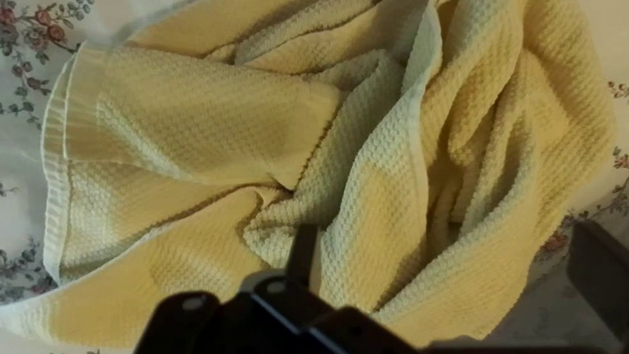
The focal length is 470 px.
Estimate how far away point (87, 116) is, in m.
0.24
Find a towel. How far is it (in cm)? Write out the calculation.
Location: (364, 98)
Edge pixels: (42, 148), (609, 147)
Span in pixels = sqrt((609 - 42)^2 + (148 - 147)^2) = 567 px
Actual span: about 34.6 cm
Depth = focal length * actual span / span in pixels = 470 * 34.6 / 567 = 28.7 cm
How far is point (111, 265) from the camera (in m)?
0.30
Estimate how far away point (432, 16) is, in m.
0.25
